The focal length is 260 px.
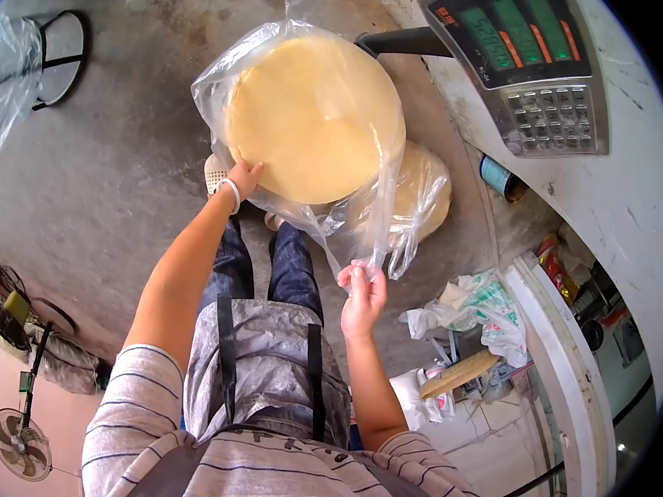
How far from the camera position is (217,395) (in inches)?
16.17

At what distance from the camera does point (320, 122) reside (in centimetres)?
50.2

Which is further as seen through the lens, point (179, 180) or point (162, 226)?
point (162, 226)

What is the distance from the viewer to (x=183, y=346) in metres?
0.238

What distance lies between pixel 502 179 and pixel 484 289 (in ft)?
2.937

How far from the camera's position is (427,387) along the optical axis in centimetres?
168.0

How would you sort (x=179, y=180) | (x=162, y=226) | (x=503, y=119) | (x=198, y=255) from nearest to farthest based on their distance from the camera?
(x=503, y=119), (x=198, y=255), (x=179, y=180), (x=162, y=226)

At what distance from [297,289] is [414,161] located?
0.492 m

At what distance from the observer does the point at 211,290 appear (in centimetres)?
54.6

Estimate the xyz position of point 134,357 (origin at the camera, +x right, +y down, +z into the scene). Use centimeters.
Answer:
(-18.6, 10.7, 17.3)

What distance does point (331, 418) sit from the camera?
1.470ft

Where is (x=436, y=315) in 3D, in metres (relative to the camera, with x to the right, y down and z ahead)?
(0.690, 0.428, 1.528)

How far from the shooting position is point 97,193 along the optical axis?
654 millimetres

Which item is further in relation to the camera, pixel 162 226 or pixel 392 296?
pixel 392 296

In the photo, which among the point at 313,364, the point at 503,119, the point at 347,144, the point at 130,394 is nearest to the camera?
the point at 130,394

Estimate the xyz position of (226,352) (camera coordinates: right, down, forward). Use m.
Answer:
(-0.195, 0.200, 0.428)

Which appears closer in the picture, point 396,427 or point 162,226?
point 396,427

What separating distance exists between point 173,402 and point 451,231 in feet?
4.076

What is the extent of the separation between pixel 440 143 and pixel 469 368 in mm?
1566

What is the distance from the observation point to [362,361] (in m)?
0.363

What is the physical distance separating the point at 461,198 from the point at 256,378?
1.040m

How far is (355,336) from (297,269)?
361mm

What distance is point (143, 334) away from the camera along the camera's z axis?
199 millimetres
